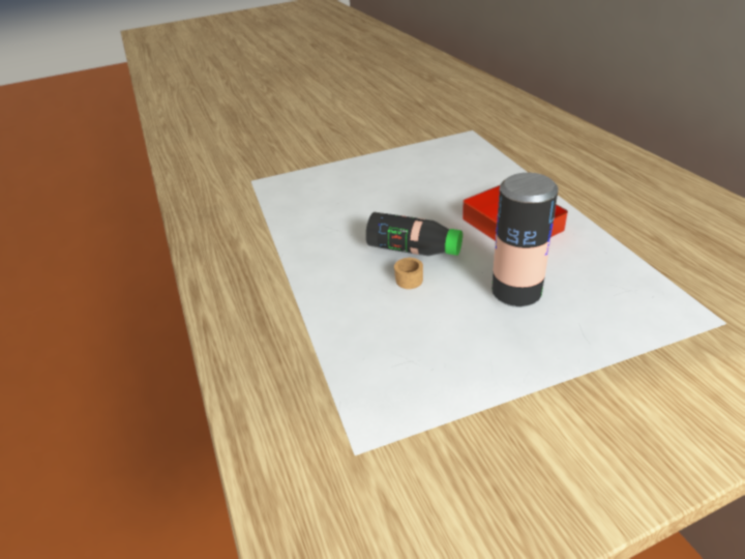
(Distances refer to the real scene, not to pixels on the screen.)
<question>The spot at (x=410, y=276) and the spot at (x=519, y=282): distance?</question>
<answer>~0.118 m</answer>
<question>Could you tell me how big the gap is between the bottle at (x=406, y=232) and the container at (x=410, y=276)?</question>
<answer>~0.020 m</answer>
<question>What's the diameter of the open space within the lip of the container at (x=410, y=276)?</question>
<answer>~0.024 m</answer>
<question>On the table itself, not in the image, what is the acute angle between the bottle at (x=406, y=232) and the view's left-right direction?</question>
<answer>~22 degrees</answer>
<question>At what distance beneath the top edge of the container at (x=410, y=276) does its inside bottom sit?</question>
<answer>~0.016 m</answer>
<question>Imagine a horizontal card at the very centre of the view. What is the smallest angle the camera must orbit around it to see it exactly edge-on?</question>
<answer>~38 degrees</answer>
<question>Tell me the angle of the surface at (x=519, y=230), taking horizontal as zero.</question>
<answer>~90 degrees</answer>
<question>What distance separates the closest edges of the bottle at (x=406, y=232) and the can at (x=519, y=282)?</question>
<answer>~0.055 m</answer>
